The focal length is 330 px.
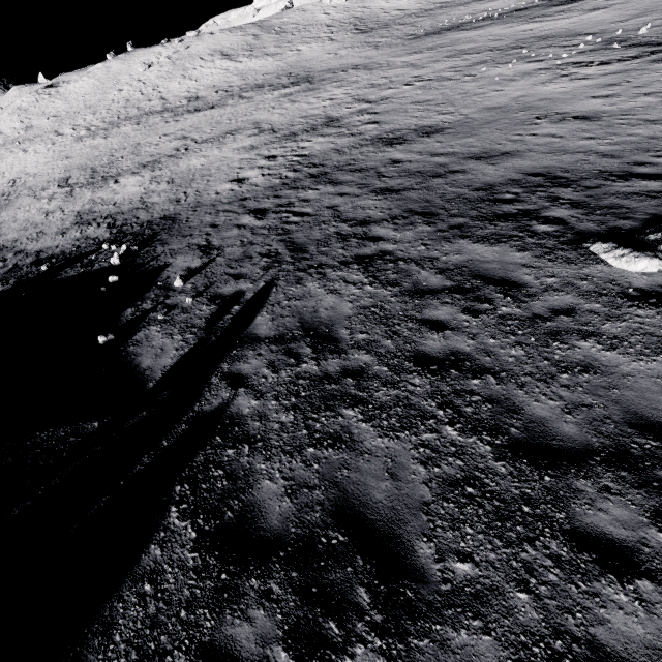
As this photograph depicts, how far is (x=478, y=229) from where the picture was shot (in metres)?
8.99

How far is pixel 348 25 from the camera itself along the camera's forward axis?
158 feet

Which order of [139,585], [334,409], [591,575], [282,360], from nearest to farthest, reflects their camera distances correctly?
[591,575] < [139,585] < [334,409] < [282,360]

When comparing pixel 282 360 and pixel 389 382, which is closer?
pixel 389 382

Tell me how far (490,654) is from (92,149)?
45.8 meters

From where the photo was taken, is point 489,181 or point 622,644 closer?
point 622,644

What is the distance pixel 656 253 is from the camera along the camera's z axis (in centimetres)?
660

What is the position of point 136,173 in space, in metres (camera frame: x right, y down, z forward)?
(-14.51, -11.74, 24.62)

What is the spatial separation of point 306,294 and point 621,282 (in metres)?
6.51

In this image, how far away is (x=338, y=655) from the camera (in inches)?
128

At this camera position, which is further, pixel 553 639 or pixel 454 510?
pixel 454 510

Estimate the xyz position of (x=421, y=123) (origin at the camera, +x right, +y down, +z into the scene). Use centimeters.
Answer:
(472, -1082, 1727)

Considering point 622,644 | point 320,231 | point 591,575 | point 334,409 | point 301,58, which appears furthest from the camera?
point 301,58

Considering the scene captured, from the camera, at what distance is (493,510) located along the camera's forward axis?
13.1 feet

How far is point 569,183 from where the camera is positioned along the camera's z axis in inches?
388

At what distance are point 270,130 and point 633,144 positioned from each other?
2056 cm

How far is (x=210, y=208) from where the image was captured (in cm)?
1523

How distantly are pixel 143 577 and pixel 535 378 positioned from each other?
243 inches

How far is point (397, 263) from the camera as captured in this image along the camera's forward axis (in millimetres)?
8570

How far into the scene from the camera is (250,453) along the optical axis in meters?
5.18

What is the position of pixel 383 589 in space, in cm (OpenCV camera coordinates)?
(57, 280, 359)

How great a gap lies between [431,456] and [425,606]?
168 cm

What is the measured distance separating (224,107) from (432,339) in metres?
36.1
